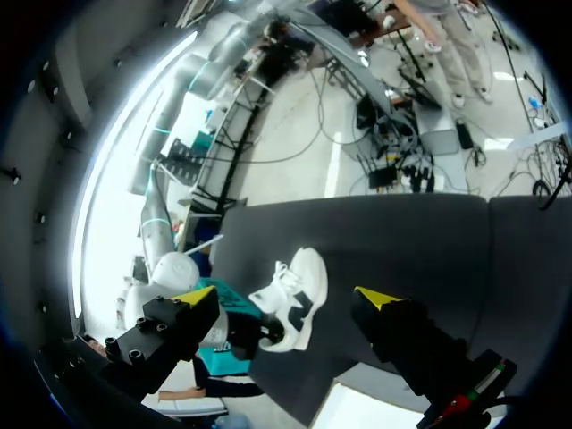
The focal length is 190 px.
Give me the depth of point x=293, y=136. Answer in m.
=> 2.306m
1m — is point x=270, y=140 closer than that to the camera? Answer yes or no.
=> no
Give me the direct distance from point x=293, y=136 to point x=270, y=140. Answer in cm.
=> 58.9cm
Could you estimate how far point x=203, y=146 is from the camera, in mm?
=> 2664mm
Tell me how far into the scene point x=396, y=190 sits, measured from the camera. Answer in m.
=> 0.981m
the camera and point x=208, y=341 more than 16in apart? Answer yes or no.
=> no
